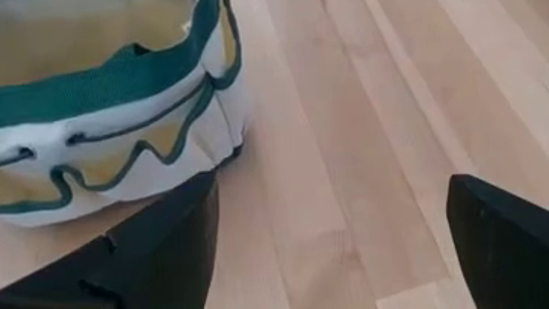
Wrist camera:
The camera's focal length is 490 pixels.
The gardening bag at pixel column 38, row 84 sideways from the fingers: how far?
left by 13.2 cm
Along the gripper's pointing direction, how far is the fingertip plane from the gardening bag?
12.7 cm
